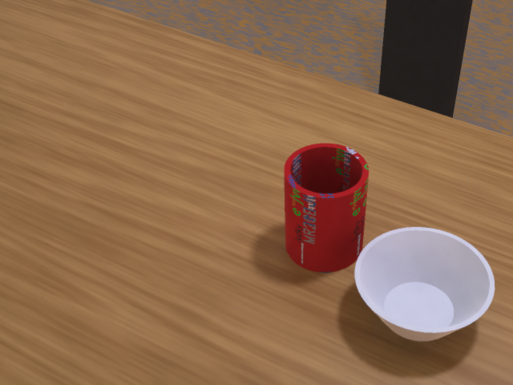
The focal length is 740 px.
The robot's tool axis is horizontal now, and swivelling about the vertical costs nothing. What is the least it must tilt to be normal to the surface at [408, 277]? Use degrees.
30°
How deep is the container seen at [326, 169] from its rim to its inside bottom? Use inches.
2.6 in
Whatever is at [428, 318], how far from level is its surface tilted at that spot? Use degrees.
0°
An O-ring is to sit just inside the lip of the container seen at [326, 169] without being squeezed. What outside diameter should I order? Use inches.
1.9 in
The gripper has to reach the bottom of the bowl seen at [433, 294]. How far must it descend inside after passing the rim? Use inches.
1.3 in
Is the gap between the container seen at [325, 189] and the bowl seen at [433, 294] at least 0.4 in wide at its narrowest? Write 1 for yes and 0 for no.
1
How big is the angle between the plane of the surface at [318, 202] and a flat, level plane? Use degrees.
90°
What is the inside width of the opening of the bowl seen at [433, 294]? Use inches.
3.3 in
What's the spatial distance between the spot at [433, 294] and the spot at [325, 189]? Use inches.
4.3 in
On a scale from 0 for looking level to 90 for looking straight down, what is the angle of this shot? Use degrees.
42°
